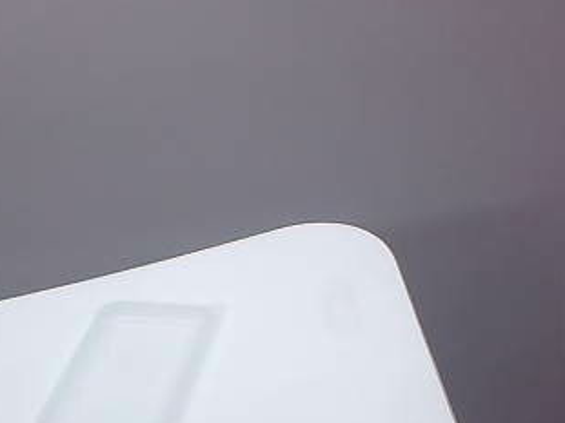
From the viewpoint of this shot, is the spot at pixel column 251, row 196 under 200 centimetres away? yes
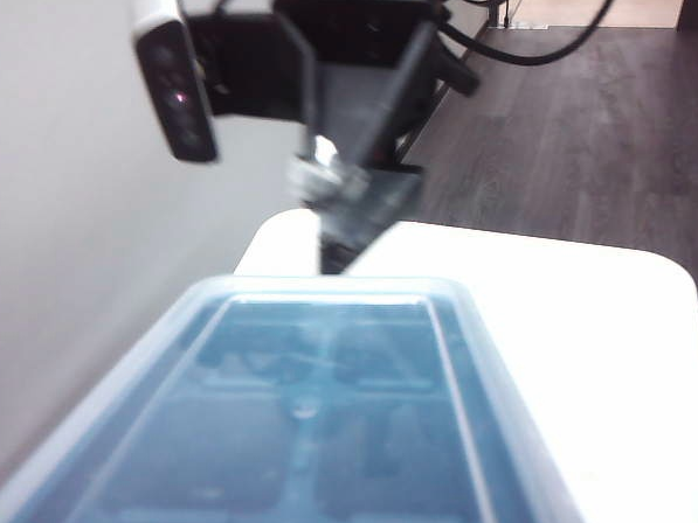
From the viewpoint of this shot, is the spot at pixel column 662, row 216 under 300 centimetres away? yes
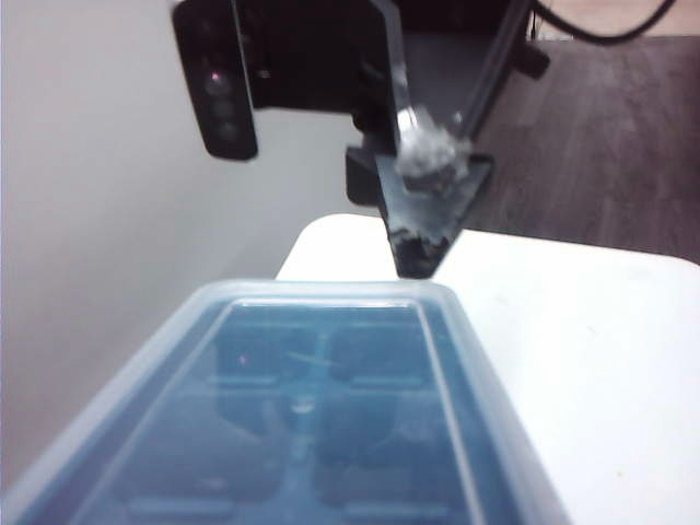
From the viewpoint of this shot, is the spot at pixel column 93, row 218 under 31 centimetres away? no
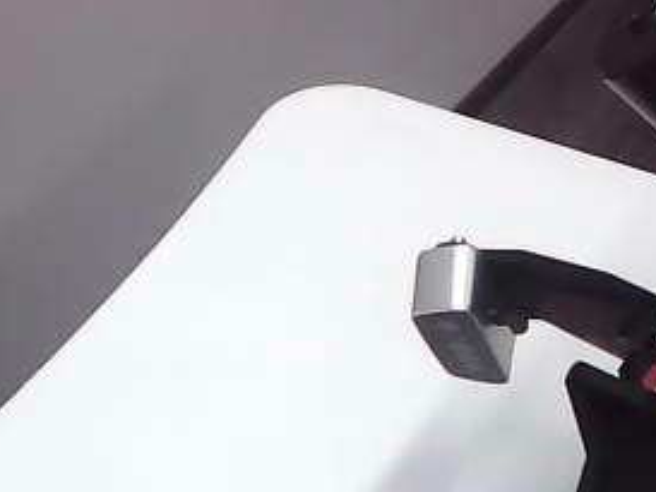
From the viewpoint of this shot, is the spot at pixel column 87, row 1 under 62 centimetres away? no
